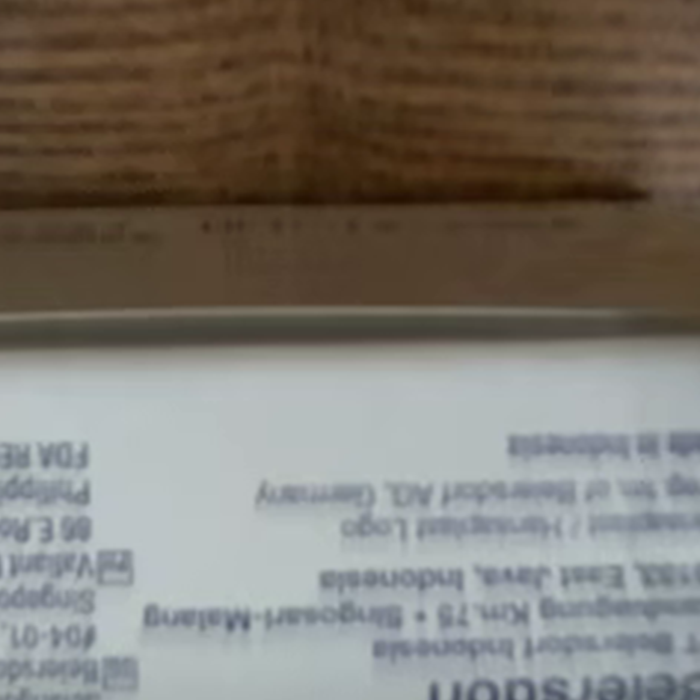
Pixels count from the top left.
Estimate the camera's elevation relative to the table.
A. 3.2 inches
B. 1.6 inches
A. 3.2 inches
